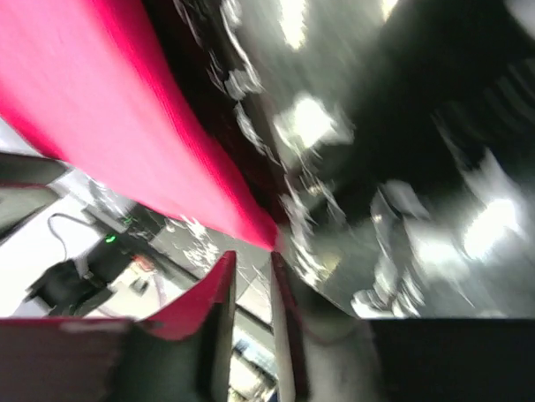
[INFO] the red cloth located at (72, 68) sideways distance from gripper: 5.9 centimeters left.
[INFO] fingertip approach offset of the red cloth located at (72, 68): 2.8 centimeters.
